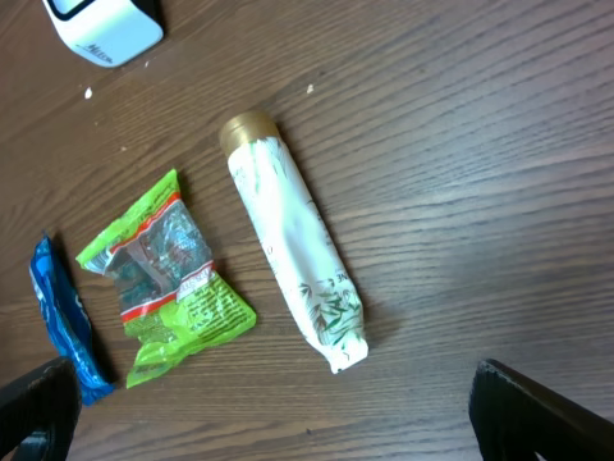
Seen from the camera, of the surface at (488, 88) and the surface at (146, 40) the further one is the surface at (146, 40).
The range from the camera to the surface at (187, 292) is 0.354 meters.
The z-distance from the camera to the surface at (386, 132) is 0.318 meters.
